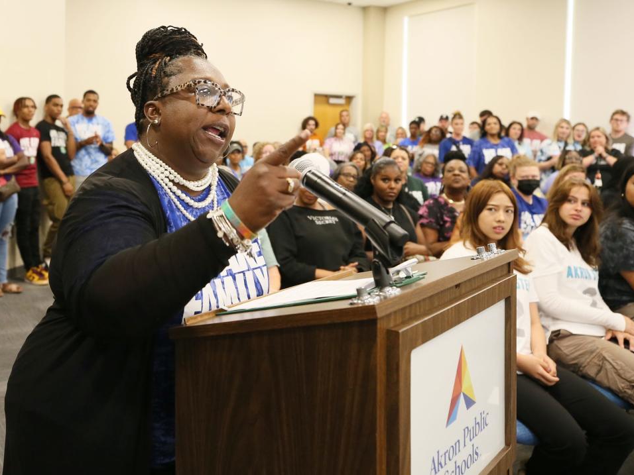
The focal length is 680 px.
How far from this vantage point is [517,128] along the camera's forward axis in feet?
34.8

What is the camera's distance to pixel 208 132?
1.31m

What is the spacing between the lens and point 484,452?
1333mm

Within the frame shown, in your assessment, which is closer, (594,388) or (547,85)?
(594,388)

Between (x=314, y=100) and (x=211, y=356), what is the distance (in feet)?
41.2

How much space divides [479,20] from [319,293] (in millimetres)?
12277

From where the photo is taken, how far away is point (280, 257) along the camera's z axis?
3699 millimetres

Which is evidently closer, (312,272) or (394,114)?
(312,272)

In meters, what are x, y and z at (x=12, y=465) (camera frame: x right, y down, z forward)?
(-0.55, 0.42, 1.24)

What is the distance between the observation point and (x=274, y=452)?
3.38 ft

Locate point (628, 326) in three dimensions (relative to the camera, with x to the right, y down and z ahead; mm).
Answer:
(1435, 410, 3137)

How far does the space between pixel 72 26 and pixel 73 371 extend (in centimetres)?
1004

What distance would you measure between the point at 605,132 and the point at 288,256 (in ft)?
25.2

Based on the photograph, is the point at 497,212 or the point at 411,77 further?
the point at 411,77

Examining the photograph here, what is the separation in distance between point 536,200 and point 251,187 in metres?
4.60

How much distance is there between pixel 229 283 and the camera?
1.33m

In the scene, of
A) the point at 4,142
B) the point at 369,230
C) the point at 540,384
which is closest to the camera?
the point at 369,230

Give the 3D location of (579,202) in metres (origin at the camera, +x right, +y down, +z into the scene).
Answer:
(1.25, -0.17, 3.24)

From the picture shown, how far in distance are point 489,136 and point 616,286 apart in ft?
22.9

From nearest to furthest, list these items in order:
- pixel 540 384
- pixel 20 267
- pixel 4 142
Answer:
pixel 540 384 < pixel 4 142 < pixel 20 267

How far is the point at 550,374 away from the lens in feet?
8.67

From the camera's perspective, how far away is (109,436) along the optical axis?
115 centimetres

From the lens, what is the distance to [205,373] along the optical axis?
1078mm
